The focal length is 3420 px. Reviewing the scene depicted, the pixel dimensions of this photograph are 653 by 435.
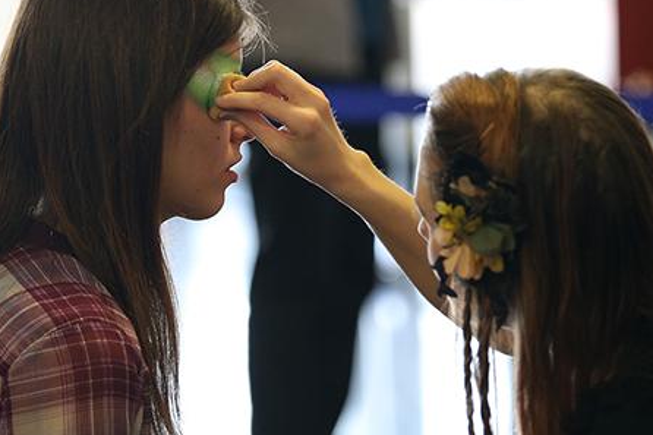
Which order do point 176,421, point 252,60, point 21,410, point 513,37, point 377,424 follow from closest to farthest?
point 21,410, point 176,421, point 252,60, point 377,424, point 513,37

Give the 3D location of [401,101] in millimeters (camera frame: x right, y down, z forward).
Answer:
(143, -219, 6486)

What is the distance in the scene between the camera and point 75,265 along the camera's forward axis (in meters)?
3.38

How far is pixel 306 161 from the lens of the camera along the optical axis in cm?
393

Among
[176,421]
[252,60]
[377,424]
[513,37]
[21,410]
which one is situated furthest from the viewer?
[513,37]

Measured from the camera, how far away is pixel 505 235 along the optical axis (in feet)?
10.6

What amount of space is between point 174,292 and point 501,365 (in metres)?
3.36

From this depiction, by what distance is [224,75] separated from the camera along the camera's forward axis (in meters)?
3.63

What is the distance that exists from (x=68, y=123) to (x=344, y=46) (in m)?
3.37

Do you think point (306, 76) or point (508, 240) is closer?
point (508, 240)

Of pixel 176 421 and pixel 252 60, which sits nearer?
pixel 176 421

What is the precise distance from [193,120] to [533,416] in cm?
58

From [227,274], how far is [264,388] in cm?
581

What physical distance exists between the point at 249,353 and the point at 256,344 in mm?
23

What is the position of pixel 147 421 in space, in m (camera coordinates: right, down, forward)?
(-0.18, 0.20, 3.42)

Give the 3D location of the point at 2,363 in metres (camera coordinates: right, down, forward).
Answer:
(-0.30, 0.14, 3.17)

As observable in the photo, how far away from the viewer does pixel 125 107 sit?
11.4 feet

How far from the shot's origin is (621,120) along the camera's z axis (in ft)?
10.7

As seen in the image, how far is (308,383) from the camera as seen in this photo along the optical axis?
6.85 metres

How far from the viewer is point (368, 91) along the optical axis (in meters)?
6.50

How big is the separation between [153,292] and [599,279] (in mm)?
518

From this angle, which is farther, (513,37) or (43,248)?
(513,37)

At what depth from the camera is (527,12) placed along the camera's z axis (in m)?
15.9
